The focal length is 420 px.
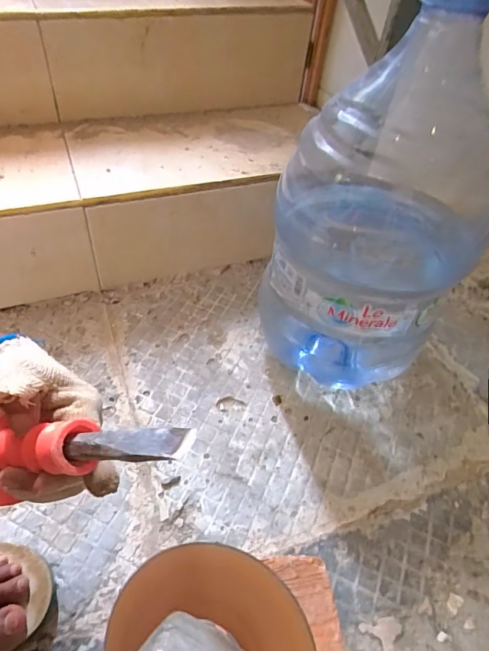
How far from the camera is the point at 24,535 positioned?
0.47m

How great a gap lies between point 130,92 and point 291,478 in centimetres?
81.9

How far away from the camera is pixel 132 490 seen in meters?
0.51

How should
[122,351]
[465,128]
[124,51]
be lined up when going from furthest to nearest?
[124,51]
[122,351]
[465,128]

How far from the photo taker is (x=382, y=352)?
24.07 inches

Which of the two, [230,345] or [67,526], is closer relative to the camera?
[67,526]

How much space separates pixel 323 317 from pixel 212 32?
0.65 metres

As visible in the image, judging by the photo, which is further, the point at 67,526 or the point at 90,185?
the point at 90,185

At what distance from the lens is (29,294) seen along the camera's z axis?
2.251ft

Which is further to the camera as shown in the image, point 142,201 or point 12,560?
point 142,201

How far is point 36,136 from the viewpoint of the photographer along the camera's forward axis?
747 millimetres

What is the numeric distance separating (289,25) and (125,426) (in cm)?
81.3

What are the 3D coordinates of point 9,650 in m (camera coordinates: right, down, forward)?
(-0.225, 0.311, 0.377)

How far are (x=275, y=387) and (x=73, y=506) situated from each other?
0.32m

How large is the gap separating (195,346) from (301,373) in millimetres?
173

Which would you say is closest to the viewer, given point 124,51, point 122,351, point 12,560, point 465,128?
point 12,560

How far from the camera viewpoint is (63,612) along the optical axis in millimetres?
411

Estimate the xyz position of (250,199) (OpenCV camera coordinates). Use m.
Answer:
(0.009, -0.216, 0.741)

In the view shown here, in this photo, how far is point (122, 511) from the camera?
0.49 m

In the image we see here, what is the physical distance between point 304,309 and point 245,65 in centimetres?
63.8

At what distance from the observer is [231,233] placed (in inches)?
30.70

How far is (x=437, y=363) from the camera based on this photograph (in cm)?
72.1

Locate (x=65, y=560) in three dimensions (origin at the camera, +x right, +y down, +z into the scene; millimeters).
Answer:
(-200, 262, 448)
